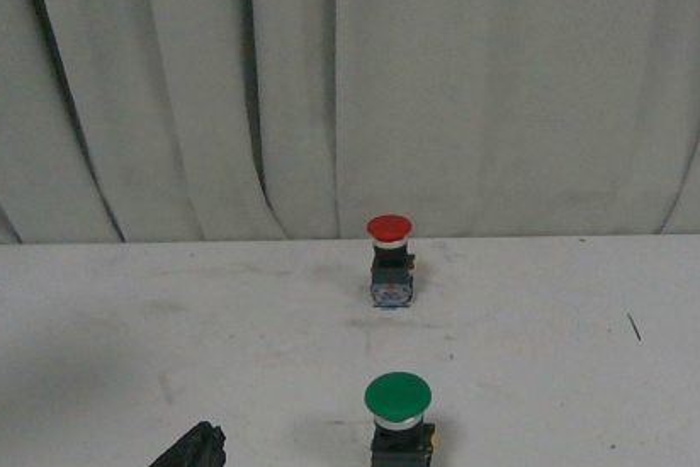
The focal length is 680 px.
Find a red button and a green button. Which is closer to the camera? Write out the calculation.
Red button: pixel (391, 226), depth ~ 56.5 cm
Green button: pixel (400, 396), depth ~ 38.3 cm
Depths: 38.3 < 56.5
Answer: green button
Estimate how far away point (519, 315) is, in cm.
58.3
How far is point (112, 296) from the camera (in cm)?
62.0
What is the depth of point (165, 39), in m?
0.56
